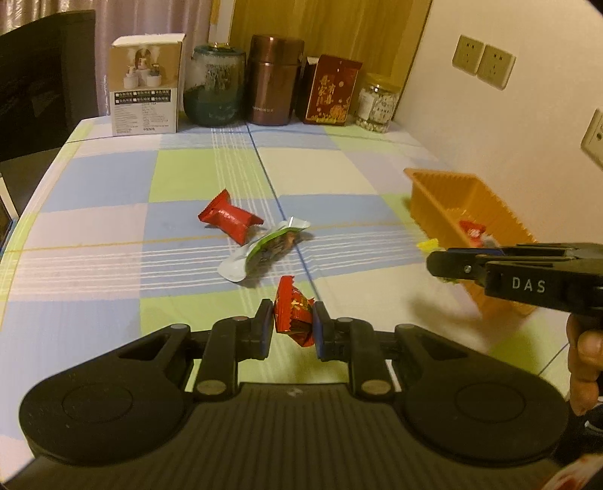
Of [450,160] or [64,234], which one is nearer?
[64,234]

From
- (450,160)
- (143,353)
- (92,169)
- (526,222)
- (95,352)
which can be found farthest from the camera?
(450,160)

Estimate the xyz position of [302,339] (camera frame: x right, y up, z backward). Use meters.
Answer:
(0.005, -0.053, -0.142)

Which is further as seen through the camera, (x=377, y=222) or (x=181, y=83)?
(x=181, y=83)

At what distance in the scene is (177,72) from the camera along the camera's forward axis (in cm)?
39.8

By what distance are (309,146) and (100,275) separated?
1.404ft

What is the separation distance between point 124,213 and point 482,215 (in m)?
0.579

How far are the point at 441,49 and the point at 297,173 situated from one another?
55.2 cm

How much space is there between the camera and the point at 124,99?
395 millimetres

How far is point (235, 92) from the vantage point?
0.492 metres

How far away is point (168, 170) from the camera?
38.9cm

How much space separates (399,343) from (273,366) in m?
0.161

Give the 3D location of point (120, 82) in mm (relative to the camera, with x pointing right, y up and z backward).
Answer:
(-303, 273, -369)

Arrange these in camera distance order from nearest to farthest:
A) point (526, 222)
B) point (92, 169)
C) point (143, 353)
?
point (143, 353) < point (92, 169) < point (526, 222)

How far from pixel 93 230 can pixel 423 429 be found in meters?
0.361

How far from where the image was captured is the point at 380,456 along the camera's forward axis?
39 mm

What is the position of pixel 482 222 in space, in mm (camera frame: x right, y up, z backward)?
(351, 29, -438)

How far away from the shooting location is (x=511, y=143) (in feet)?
1.412

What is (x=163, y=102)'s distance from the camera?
0.428m

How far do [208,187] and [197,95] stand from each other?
229 millimetres

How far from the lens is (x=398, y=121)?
0.754m

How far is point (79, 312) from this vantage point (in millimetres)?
207

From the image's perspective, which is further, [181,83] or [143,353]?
[181,83]
